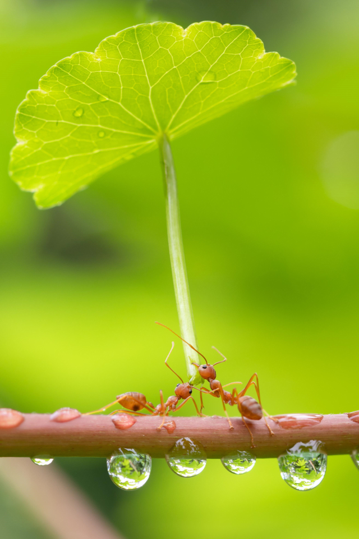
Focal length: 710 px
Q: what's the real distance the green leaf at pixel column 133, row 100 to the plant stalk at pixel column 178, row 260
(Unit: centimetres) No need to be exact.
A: Just about 2 centimetres.
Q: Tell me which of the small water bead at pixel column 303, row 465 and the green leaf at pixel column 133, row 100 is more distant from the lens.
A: My answer is the green leaf.
